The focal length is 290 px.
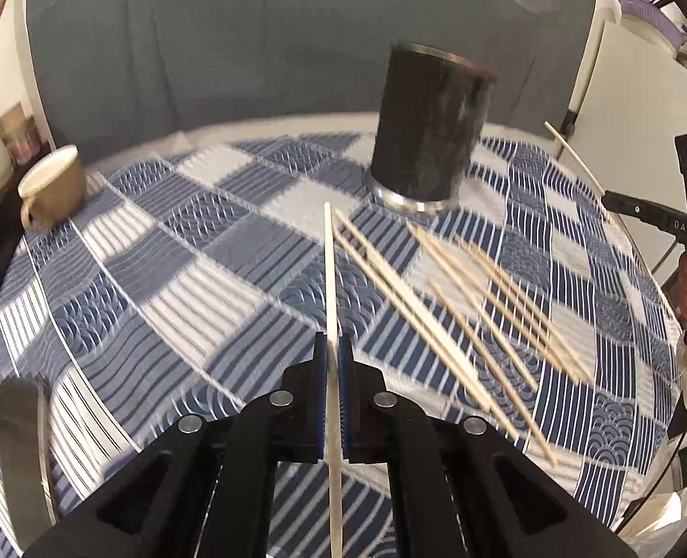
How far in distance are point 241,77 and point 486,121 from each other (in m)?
0.52

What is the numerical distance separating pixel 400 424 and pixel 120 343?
0.21m

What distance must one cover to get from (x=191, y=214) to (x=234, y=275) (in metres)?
0.10

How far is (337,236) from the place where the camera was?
0.26 meters

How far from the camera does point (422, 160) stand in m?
0.26

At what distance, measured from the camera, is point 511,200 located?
0.35 metres

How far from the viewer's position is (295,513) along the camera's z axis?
125mm

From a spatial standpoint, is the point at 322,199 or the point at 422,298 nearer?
the point at 422,298

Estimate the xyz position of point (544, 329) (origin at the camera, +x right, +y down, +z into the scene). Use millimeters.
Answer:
(191, 49, 226)

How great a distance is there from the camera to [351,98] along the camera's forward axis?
42.2cm

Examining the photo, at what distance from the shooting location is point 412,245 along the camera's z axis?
269 mm

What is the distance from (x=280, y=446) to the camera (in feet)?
0.22

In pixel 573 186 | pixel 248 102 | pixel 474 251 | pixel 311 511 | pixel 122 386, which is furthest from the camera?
pixel 573 186

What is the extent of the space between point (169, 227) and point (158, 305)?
92 mm

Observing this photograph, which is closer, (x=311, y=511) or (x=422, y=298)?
(x=311, y=511)

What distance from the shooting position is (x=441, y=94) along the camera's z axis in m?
0.20

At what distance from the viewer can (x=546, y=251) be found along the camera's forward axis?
0.30 m

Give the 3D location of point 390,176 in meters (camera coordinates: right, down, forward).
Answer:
(0.050, -0.106, 0.289)

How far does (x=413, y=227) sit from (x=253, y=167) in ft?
0.66

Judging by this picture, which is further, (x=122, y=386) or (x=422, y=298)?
(x=422, y=298)

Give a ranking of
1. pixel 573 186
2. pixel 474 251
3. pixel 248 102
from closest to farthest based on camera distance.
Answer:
pixel 474 251, pixel 248 102, pixel 573 186

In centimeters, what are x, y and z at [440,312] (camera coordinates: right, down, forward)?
(7.8, 2.7, 22.6)

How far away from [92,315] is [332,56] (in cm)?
45.5
